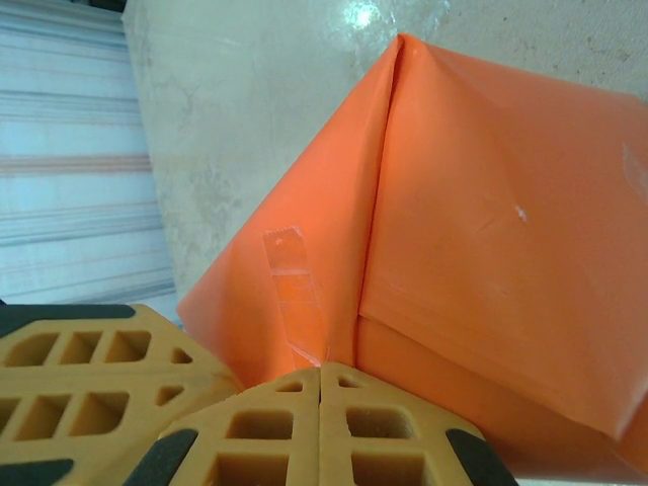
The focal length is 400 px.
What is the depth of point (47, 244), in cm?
60.0
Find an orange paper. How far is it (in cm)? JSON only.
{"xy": [449, 247], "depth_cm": 6.3}
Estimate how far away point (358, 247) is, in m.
0.077
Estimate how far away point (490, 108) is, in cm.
6.3
